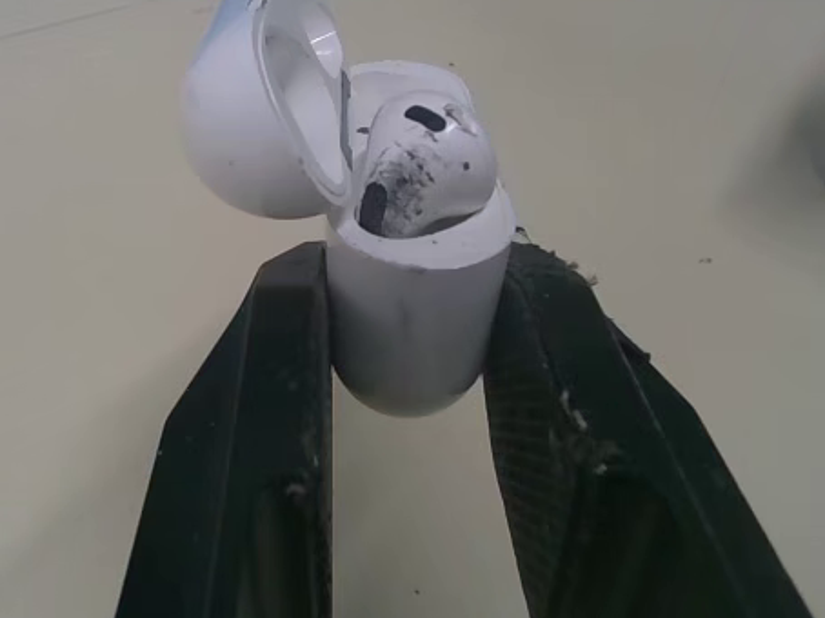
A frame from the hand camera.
> A robot computes the horizontal offset from the earbud at (431, 168) to the lid in image pixels, with x increasing rightward. Is that offset negative or positive?
negative
> Mirror the photo across its vertical centre line. From the lid, which way is the earbud at (431, 168) now, right or left?
left
